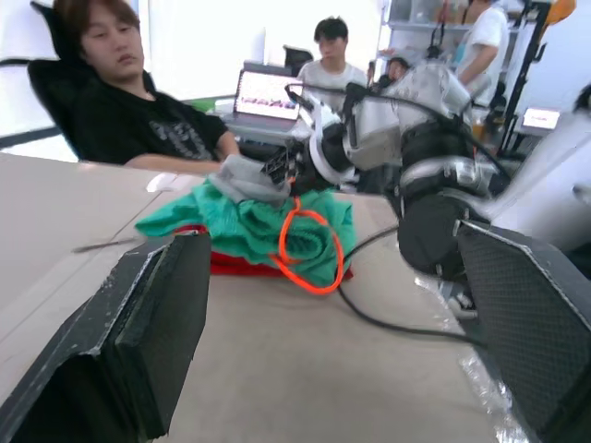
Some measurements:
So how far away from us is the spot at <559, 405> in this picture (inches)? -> Approximately 2.4 inches.
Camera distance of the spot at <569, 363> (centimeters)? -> The camera is 6.0 centimeters from the spot at <569, 363>.
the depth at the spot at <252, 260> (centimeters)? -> The depth is 37.7 centimeters.
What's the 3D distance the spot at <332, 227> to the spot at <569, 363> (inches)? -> Looks like 14.8 inches.
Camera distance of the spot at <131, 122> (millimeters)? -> I'd estimate 963 millimeters.
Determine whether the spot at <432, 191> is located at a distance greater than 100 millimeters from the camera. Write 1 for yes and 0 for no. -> 1
